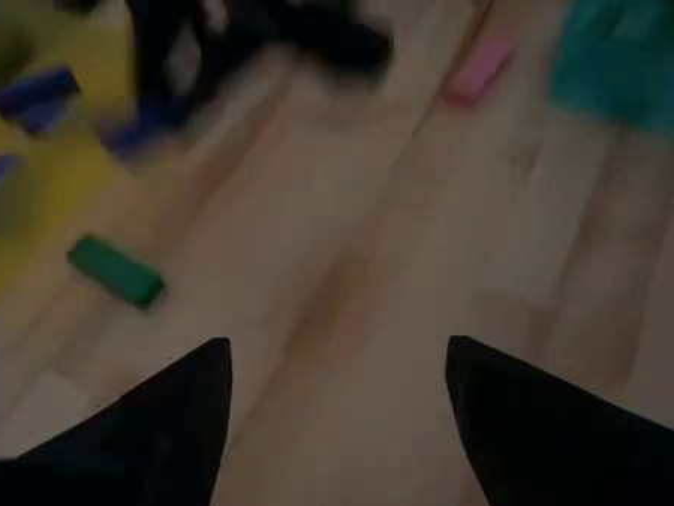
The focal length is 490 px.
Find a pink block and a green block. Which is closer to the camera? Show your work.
Pink block: at (490, 57), depth ≈ 42.0 cm
Green block: at (134, 283), depth ≈ 33.6 cm
Depths: 33.6 < 42.0
Answer: green block
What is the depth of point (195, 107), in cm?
25.9
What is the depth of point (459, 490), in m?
0.266
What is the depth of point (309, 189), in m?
0.377
